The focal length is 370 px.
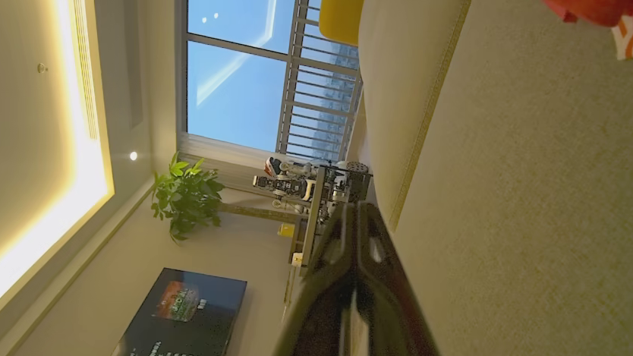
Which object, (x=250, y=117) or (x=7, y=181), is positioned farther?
(x=250, y=117)

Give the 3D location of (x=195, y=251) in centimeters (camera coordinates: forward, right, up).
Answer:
(355.3, -110.8, -68.1)

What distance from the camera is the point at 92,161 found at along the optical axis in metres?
3.28

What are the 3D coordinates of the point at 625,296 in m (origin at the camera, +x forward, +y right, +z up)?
(0.132, 0.120, -0.046)

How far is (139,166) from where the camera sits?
415.6 cm

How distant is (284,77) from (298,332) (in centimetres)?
427.3

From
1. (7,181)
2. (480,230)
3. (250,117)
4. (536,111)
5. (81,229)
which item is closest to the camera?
(536,111)

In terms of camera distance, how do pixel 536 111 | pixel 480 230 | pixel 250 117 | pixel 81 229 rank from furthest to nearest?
pixel 250 117
pixel 81 229
pixel 480 230
pixel 536 111

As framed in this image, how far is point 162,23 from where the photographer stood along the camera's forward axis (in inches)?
146.58

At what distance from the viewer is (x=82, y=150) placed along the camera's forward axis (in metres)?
3.19

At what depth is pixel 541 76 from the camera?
20.4cm

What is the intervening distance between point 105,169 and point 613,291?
12.143 ft

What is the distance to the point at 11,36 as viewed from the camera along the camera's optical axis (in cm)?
238.3

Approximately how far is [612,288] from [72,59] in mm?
3462

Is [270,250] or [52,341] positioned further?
[270,250]

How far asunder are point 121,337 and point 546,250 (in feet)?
10.49

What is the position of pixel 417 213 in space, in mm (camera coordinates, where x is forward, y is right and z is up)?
(384, 106, -38)

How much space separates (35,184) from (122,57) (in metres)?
1.38

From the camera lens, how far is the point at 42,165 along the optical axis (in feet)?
9.27

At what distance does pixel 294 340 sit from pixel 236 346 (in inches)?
121.00

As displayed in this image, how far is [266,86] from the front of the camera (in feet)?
13.96

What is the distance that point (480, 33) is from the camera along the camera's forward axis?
30.4 cm

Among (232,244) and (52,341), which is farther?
(232,244)
